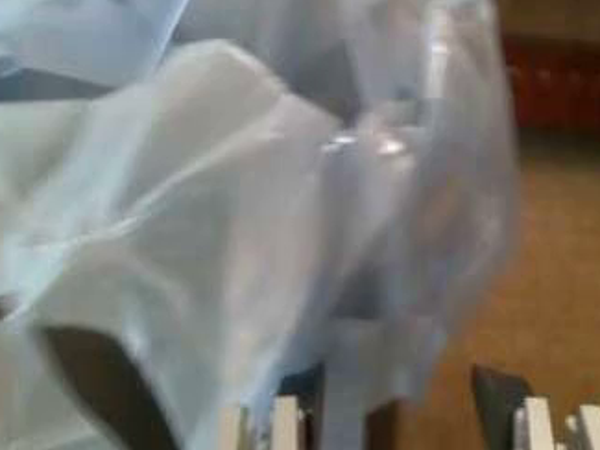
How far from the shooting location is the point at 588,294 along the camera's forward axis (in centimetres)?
63.1

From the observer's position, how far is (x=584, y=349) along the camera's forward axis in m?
0.567

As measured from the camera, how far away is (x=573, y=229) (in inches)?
28.85

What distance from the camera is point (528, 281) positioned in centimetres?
65.3
